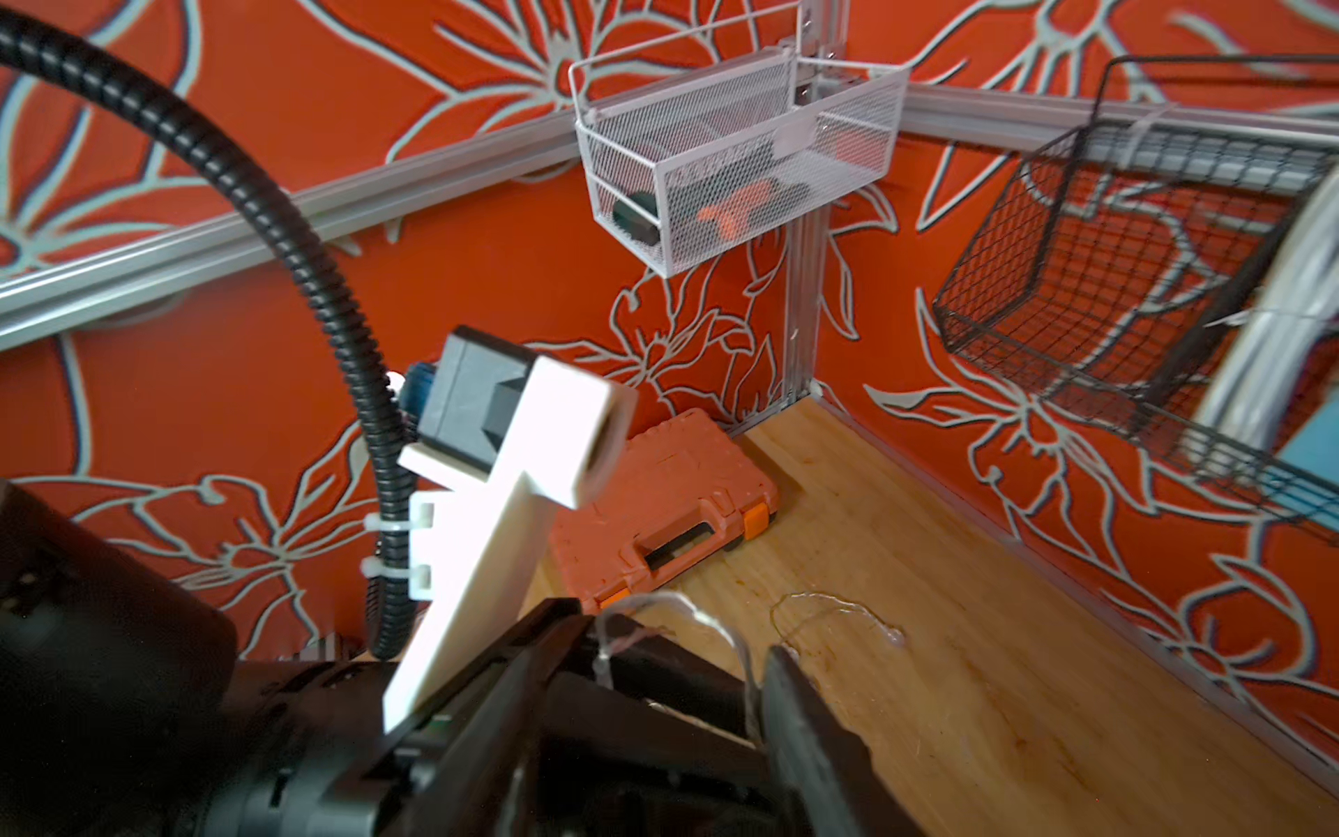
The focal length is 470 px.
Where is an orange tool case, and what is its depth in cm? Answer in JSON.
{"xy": [685, 501], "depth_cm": 56.8}
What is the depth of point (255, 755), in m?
0.113
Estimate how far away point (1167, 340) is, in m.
0.364
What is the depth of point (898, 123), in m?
0.413
